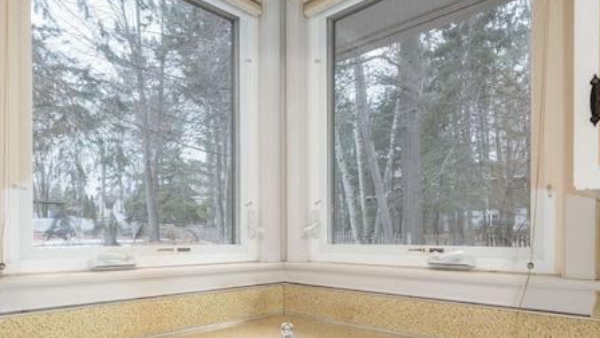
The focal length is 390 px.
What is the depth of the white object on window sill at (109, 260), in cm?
119.8
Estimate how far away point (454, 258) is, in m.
1.21
